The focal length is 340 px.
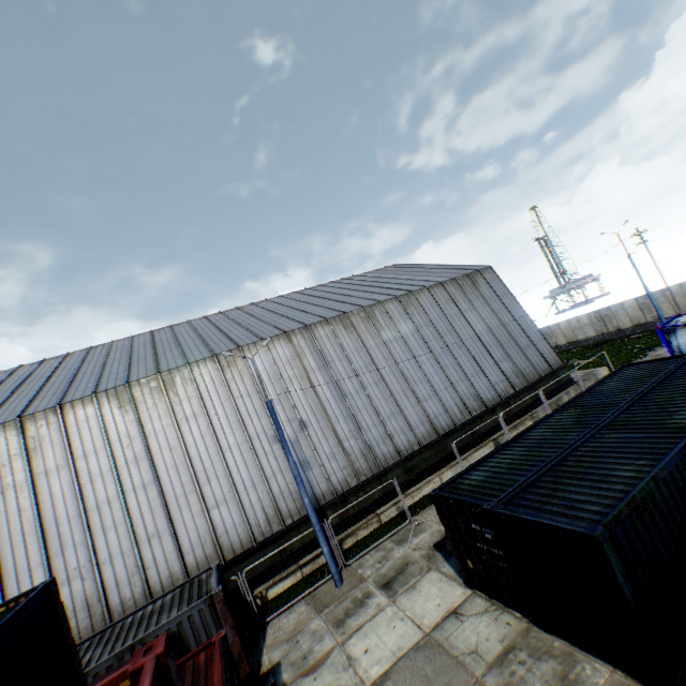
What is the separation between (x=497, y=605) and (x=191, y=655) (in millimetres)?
7945

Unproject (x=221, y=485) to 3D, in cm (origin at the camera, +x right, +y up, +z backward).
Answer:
(-582, -680, -1642)

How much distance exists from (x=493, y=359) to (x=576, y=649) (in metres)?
18.6

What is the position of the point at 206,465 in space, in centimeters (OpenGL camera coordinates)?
(-662, -595, -1662)

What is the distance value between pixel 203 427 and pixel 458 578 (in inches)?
509

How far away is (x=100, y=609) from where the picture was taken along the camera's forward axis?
44.0 feet

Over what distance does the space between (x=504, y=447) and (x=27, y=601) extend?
12936 mm

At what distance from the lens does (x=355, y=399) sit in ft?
66.5

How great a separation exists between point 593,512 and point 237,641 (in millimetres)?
10421

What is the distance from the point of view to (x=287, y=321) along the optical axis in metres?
23.6

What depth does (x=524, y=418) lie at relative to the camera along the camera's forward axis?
22.4 metres

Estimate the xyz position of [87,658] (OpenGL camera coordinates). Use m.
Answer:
(-7.28, -8.99, -9.77)

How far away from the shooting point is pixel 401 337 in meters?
23.2

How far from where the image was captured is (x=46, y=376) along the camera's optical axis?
2114 centimetres

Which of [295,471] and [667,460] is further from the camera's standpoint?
[295,471]

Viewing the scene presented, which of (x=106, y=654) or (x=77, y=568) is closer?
(x=106, y=654)

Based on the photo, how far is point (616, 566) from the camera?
6.27 meters

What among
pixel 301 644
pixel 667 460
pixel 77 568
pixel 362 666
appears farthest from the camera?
pixel 77 568

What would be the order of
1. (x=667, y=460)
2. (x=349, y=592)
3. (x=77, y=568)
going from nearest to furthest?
(x=667, y=460) < (x=349, y=592) < (x=77, y=568)

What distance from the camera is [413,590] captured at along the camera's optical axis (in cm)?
1152

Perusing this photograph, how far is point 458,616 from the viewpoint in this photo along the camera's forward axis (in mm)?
9688

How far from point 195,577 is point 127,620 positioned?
7.21ft
